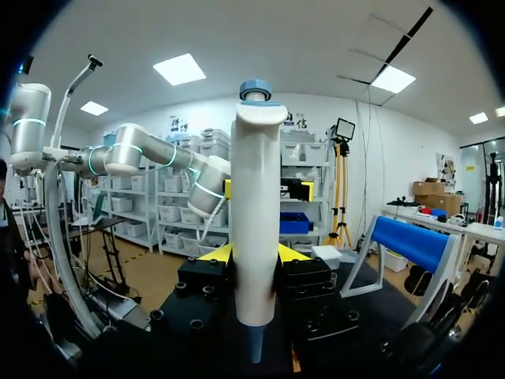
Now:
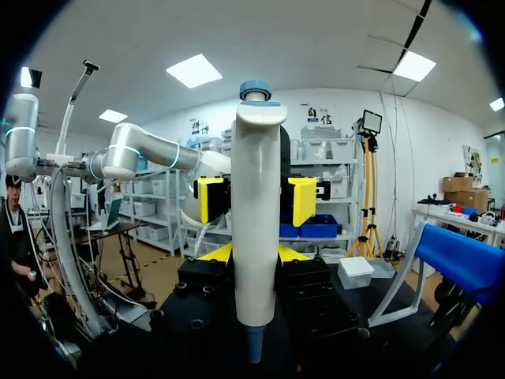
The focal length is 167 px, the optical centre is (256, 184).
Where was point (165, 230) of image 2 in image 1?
[143, 226]
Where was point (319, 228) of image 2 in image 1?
[292, 225]
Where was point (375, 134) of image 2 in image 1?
[347, 140]
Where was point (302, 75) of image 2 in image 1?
[283, 80]
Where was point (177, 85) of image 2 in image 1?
[161, 82]
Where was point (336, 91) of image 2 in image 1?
[314, 98]
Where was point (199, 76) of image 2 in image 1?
[183, 75]
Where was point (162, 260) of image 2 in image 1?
[142, 256]
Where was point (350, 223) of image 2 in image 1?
[321, 221]
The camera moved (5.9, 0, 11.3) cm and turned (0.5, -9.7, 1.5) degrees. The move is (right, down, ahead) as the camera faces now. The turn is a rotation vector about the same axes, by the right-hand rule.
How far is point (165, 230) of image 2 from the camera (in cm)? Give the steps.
Same point in image 1: (143, 226)
Lens distortion: too large to triangulate
Depth by eye ≈ 262.3 cm
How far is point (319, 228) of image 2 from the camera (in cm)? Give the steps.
Same point in image 1: (292, 225)
Lens distortion: too large to triangulate
Depth by eye ≈ 160.7 cm
